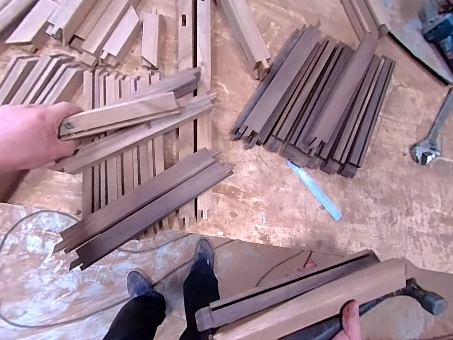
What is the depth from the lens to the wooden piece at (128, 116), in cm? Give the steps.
Edge pixels: (58, 130), (179, 100)
Real span parallel to the image plane: about 19.8 cm
Apparent span = sqrt((179 - 58)^2 + (130 - 100)^2) = 125 px
Focal length: about 230 px
Distance = focal length * real span / apparent span = 230 * 19.8 / 125 = 36.4 cm
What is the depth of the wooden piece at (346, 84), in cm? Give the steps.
Edge pixels: (375, 31), (311, 153)
Real span parallel to the image plane: about 29.6 cm
Apparent span = sqrt((375 - 311)^2 + (153 - 31)^2) = 138 px
Distance = focal length * real span / apparent span = 230 * 29.6 / 138 = 49.3 cm
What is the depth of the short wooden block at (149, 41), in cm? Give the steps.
Edge pixels: (151, 12), (149, 67)
Real span parallel to the image plane: about 11.7 cm
Apparent span = sqrt((151 - 149)^2 + (67 - 12)^2) = 55 px
Distance = focal length * real span / apparent span = 230 * 11.7 / 55 = 48.9 cm
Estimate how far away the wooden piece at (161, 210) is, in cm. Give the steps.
Edge pixels: (70, 265), (229, 165)
Real span parallel to the image plane: about 33.2 cm
Apparent span = sqrt((229 - 70)^2 + (265 - 165)^2) = 188 px
Distance = focal length * real span / apparent span = 230 * 33.2 / 188 = 40.6 cm
